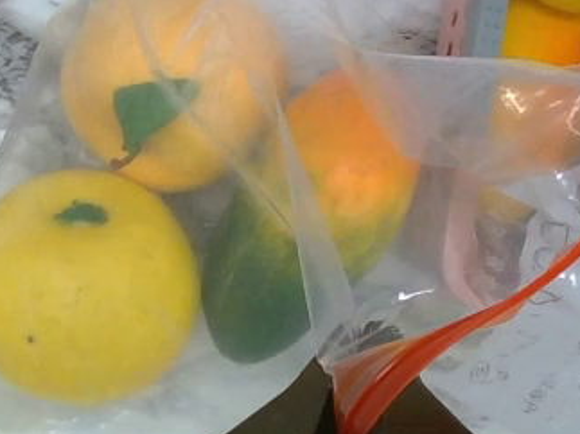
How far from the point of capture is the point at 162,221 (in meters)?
0.254

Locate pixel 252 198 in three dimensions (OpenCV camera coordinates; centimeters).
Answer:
(-1.3, -0.7, 26.6)

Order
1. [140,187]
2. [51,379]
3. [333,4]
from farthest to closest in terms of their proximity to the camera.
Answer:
[333,4]
[140,187]
[51,379]

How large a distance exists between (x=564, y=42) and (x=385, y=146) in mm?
107

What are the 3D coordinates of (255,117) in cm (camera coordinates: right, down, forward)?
(-1.2, -3.6, 26.2)

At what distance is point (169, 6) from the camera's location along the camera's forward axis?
25.4 cm

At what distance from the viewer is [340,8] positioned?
32.4cm

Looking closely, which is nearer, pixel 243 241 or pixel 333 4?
pixel 243 241

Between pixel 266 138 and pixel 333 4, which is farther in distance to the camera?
pixel 333 4

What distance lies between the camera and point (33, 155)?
29.4cm

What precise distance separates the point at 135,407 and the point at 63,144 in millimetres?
116

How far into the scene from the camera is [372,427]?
0.288 feet

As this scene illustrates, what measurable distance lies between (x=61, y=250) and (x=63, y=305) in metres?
0.018

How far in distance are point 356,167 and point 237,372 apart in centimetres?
12.1

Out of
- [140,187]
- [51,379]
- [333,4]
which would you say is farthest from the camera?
[333,4]

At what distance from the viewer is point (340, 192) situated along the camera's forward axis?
0.824ft

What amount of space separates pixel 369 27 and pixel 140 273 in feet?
0.544

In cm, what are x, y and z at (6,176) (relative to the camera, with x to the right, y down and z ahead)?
(-11.0, -1.5, 29.5)

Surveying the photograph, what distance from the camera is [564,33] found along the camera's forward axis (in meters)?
0.297

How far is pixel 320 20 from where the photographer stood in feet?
1.021

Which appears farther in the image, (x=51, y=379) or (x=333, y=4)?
(x=333, y=4)

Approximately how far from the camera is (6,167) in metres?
0.296
